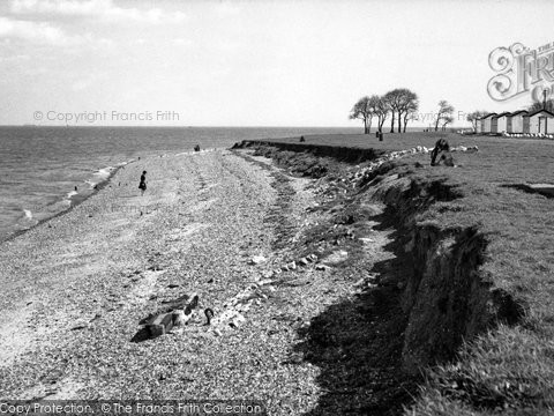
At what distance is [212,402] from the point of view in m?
12.3

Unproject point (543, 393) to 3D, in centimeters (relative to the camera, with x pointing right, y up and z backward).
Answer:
(314, -219, -652)

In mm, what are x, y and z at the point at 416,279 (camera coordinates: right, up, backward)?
(4026, -2055, -16120)

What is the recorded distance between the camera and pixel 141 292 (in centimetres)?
2151

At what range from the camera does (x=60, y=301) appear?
2156cm

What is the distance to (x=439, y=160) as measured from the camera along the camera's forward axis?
32.0 metres

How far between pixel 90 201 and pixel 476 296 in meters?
45.3

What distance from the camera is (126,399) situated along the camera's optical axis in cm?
1288

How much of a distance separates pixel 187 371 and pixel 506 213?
32.1ft

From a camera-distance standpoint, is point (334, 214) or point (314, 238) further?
point (334, 214)

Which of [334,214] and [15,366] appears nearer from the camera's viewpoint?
[15,366]

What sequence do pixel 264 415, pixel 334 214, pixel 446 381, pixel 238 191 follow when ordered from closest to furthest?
1. pixel 446 381
2. pixel 264 415
3. pixel 334 214
4. pixel 238 191

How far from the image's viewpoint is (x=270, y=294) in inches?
727

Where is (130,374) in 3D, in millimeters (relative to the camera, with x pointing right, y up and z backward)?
(-3629, -4152, -14145)

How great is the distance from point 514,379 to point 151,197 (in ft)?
153

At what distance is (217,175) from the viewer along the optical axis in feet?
212

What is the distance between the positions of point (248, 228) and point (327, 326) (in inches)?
641

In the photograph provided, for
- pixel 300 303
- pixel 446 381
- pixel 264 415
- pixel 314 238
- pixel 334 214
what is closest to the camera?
pixel 446 381

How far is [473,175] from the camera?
2597cm

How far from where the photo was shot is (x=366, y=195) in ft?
100

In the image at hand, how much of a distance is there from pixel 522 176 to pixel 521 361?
20.4 meters

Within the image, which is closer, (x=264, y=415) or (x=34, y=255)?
(x=264, y=415)

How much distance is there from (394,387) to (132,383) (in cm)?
630
